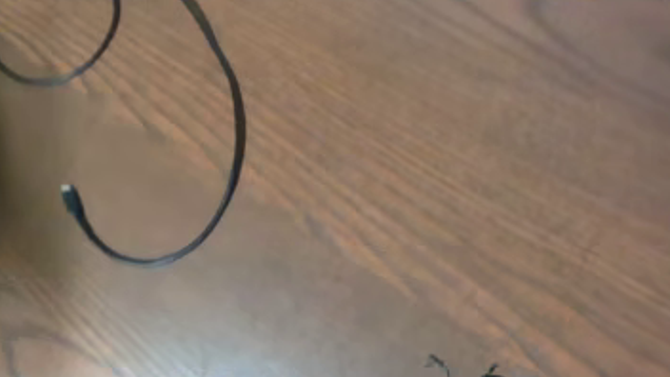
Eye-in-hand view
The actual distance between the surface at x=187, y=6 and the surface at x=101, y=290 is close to 26.7 centimetres.
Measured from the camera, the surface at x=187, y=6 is 55.9 centimetres away.
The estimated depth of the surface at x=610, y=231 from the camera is 45.6 centimetres.
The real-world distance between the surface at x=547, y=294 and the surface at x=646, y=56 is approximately 18.7 centimetres.
